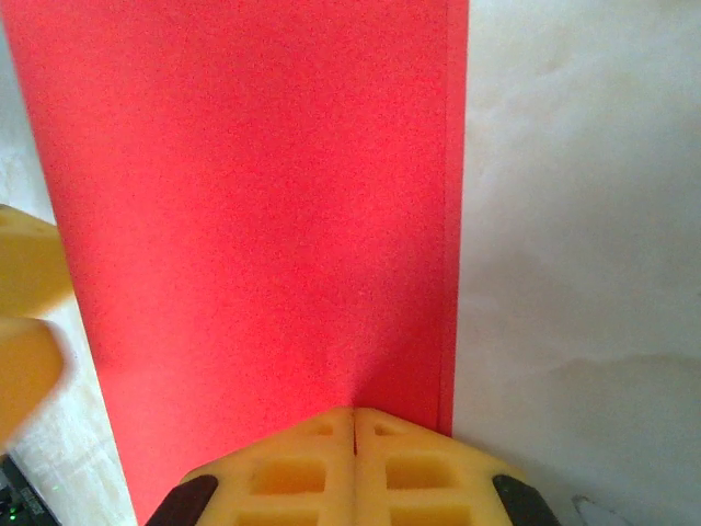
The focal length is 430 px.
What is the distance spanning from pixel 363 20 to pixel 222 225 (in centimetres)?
5.5

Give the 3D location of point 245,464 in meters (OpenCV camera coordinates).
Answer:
(-0.017, 0.031, 0.068)

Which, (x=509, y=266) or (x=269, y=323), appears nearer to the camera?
(x=509, y=266)

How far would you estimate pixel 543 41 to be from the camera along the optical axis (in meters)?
0.056

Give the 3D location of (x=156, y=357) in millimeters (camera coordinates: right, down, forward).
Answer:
(-61, 28, 135)

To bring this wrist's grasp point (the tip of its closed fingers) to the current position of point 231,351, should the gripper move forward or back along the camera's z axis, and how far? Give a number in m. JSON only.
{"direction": "forward", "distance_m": 0.018}

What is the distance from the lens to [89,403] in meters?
0.215

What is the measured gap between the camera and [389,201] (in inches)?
2.94

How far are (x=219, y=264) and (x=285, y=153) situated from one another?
0.117 feet

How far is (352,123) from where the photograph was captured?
0.075 meters

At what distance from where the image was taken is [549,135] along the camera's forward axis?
0.190 feet

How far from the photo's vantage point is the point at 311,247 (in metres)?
0.087

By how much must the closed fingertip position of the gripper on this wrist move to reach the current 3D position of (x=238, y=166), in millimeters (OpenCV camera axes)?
(-25, -57, 0)

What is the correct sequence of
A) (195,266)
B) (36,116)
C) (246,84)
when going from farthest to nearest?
(36,116) → (195,266) → (246,84)

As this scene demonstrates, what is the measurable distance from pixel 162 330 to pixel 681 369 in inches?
4.92

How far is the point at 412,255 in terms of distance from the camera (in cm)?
7.5

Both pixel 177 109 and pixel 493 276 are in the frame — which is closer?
pixel 493 276

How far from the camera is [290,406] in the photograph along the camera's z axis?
4.07 inches

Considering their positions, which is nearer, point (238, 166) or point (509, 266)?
point (509, 266)

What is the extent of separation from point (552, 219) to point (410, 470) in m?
0.046

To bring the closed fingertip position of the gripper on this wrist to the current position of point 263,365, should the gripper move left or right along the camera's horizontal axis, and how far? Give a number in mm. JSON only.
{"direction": "left", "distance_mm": 22}

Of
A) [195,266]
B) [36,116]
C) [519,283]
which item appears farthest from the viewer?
[36,116]

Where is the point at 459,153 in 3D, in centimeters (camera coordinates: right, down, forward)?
(1.7, -1.7, 6.6)

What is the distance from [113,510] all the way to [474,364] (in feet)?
0.808

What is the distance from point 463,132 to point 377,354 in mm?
44

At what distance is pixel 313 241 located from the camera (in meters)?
0.087

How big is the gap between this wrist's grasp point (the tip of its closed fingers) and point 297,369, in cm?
1.8
